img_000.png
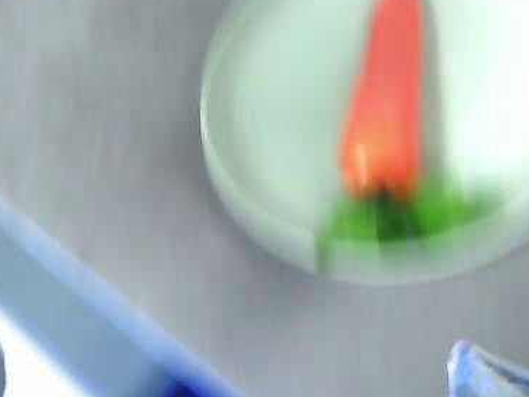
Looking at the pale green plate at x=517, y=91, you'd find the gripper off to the left in this shot.
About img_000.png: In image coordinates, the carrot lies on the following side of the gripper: right.
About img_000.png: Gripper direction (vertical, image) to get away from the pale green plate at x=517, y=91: down.
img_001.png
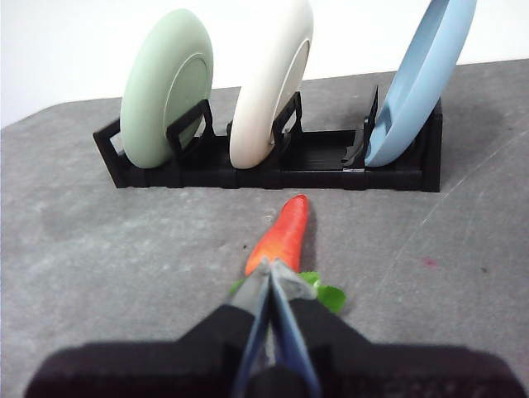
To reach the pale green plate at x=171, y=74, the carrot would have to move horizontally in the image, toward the left.
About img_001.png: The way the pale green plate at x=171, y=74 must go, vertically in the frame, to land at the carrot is down.
